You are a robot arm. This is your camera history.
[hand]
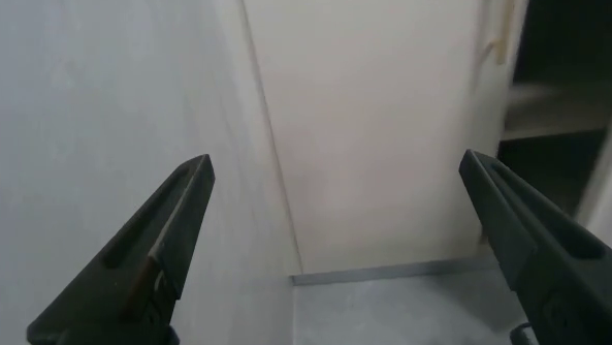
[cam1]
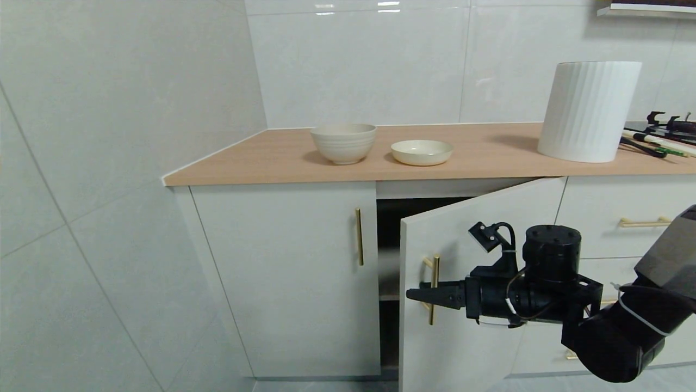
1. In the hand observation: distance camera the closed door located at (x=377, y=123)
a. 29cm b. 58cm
b
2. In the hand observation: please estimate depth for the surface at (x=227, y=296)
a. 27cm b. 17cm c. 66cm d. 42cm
d
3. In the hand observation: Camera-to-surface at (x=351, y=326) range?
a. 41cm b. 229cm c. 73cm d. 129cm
c
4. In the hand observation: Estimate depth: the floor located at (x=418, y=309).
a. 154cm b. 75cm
b
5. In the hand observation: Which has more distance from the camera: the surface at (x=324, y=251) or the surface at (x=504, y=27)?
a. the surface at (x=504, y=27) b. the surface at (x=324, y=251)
b
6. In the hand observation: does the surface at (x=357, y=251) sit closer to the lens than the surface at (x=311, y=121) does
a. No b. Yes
a
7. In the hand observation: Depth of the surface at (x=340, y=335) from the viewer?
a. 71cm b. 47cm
a
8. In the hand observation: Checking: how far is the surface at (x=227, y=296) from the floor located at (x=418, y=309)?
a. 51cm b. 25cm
a
